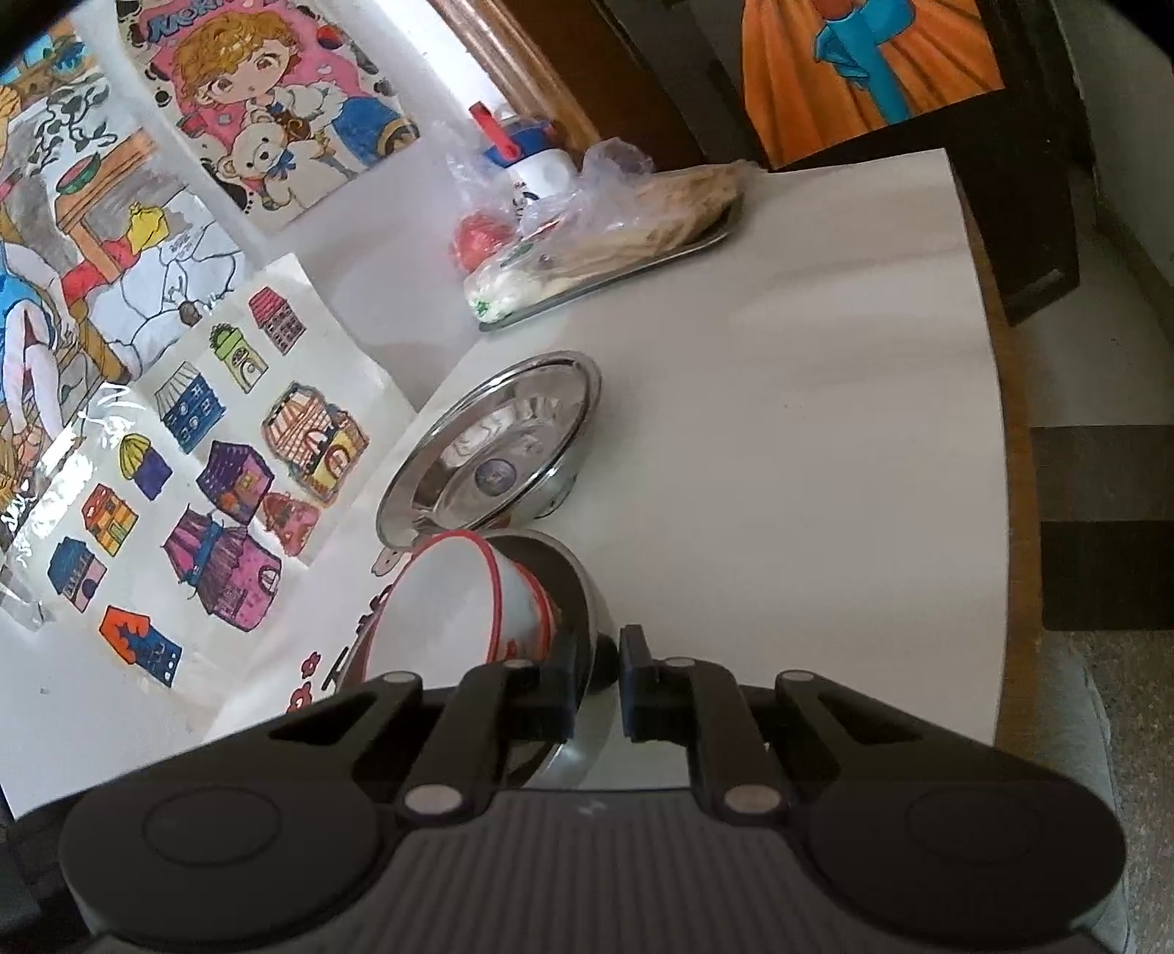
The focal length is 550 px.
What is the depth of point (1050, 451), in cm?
73.4
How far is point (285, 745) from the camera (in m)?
0.06
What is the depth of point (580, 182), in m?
0.48
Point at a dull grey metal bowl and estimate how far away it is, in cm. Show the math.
Position in the image: (499, 461)
Edge pixels: (388, 546), (600, 383)
Apparent size = sqrt((600 - 388)^2 + (546 - 383)^2) = 267 px
Physical size: about 15.7 cm
Distance = focal length * physical size / apparent size = 550 * 15.7 / 267 = 32.3 cm
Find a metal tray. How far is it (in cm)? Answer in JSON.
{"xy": [731, 216], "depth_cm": 41.5}
